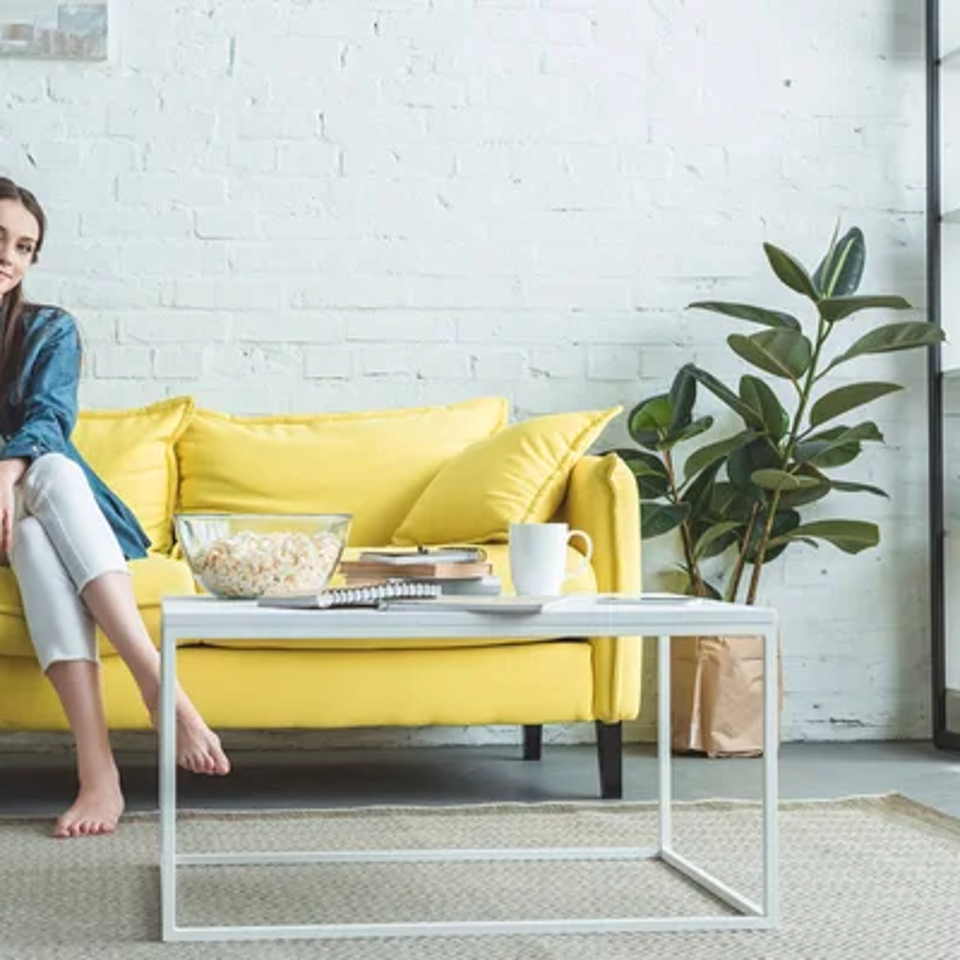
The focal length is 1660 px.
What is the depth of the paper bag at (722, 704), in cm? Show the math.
Edge pixels: (717, 636), (717, 758)
True size ≈ 25.5 cm
Size in the image = 758 - 636 = 122 px
Distance from the camera = focal length · true size / size in the image = 1660 · 25.5 / 122 = 347.0 cm
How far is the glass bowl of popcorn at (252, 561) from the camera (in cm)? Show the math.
Edge pixels: (178, 542), (347, 542)
True size ≈ 21.3 cm
Size in the image = 347 - 178 = 169 px
Distance from the camera = focal length · true size / size in the image = 1660 · 21.3 / 169 = 209.2 cm
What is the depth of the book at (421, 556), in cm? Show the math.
Edge pixels: (358, 558), (485, 554)
True size ≈ 16.3 cm
Size in the image = √((485 - 358)² + (558 - 554)²) = 127 px
Distance from the camera = focal length · true size / size in the image = 1660 · 16.3 / 127 = 213.1 cm
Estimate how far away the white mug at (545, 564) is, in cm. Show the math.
Edge pixels: (508, 548), (593, 548)
True size ≈ 10.4 cm
Size in the image = 593 - 508 = 85 px
Distance from the camera = focal length · true size / size in the image = 1660 · 10.4 / 85 = 203.1 cm
